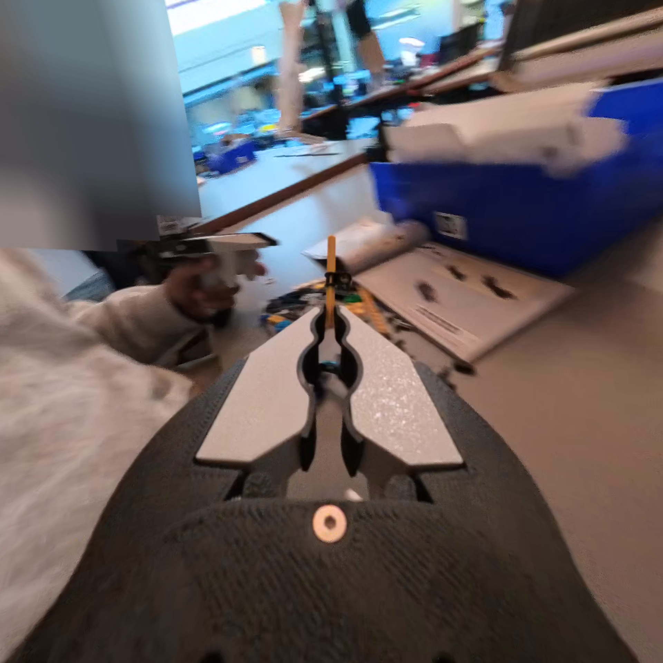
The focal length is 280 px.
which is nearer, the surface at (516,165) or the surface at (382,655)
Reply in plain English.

Of the surface at (516,165) and the surface at (382,655), the one in front from the camera's view is the surface at (382,655).

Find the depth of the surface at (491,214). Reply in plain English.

Looking through the camera, the surface at (491,214) is about 28.4 cm away.

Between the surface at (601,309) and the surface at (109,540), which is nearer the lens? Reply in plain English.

Of the surface at (109,540) and the surface at (601,309), the camera is closer to the surface at (109,540).

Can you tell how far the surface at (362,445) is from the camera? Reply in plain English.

In camera coordinates, the surface at (362,445) has a depth of 6.9 cm.

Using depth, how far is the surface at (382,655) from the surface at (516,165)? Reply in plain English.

Between the surface at (382,655) and the surface at (516,165), the distance is 30.5 cm.

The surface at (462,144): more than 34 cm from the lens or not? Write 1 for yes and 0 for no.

0

